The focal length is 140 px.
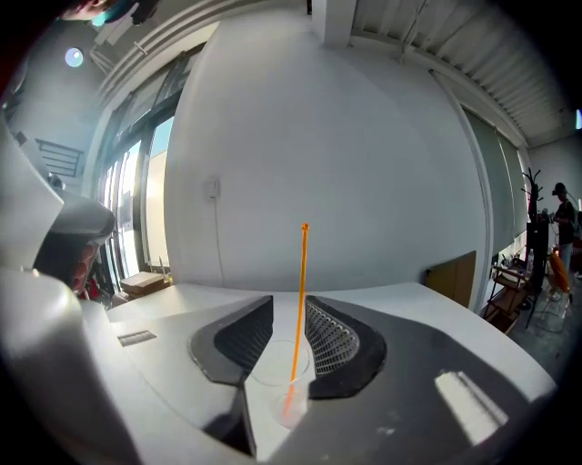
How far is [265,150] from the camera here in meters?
0.611

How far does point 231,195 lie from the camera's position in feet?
2.104

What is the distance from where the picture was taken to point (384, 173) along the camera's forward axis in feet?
1.856

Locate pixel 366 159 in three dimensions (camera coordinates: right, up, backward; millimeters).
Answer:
(360, 348, -570)

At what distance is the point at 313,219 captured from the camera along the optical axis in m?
0.609

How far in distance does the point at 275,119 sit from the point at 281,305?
2.861 feet

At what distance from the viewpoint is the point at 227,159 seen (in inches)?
24.92

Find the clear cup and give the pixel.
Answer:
[277,386]

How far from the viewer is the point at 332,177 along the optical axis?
590 millimetres

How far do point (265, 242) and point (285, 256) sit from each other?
0.369 ft

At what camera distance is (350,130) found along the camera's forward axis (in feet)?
1.859

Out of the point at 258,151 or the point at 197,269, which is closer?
the point at 258,151

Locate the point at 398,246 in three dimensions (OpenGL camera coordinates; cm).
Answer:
(53.3, -7.5, -57.8)

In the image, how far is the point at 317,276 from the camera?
0.622 meters

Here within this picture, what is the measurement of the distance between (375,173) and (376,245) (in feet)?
1.128

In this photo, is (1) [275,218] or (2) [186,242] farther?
(2) [186,242]

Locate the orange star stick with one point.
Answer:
[301, 291]

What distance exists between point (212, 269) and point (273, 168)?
2.014 feet
